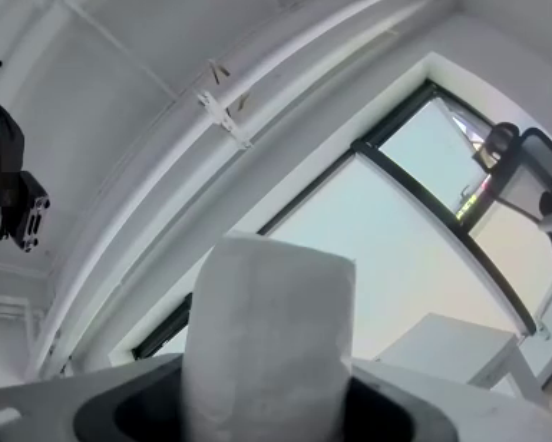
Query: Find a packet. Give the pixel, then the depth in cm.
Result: (268, 382), 7 centimetres
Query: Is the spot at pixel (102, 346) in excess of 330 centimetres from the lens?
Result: No.
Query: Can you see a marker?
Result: No.
